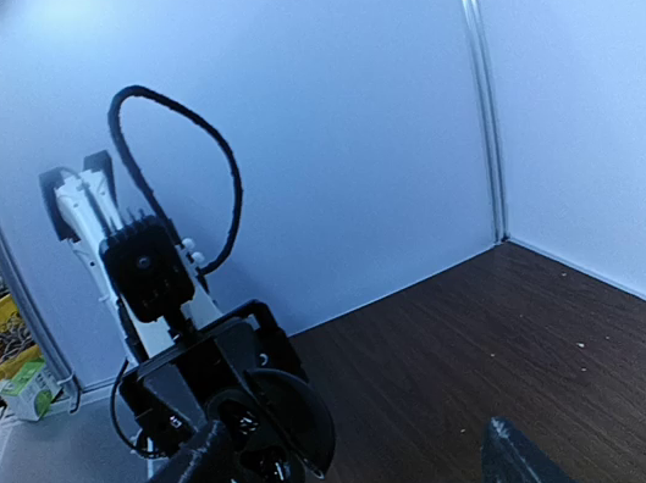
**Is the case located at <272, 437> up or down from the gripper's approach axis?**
Move down.

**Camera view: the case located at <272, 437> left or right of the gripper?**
From what I can see, left.

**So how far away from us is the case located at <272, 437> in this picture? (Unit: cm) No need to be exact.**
That's 14 cm.

